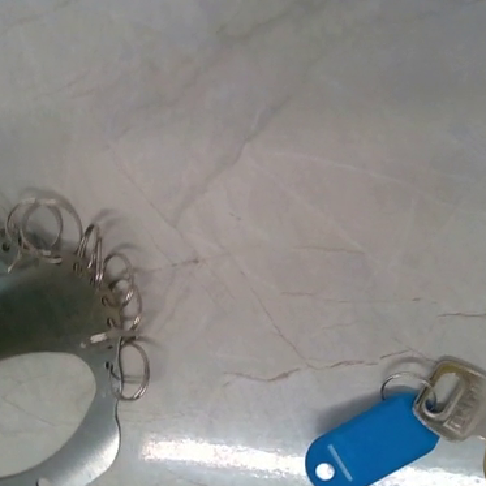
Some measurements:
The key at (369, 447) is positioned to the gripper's right.
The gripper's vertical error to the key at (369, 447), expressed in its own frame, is 6.2 cm down.
